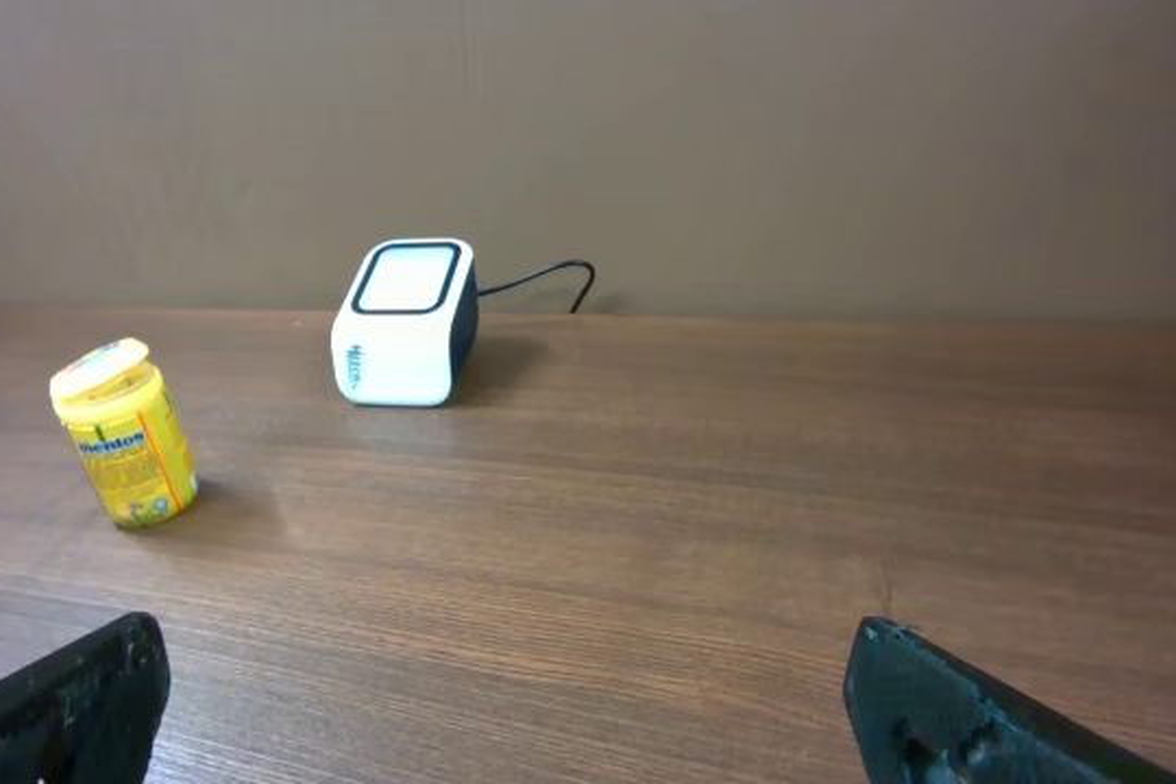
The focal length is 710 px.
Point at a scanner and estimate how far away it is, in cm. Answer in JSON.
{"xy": [406, 323], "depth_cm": 49.8}
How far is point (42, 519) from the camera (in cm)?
43.6
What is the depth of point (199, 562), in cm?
38.6
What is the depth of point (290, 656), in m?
0.321
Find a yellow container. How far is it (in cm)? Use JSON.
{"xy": [127, 436], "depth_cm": 39.0}
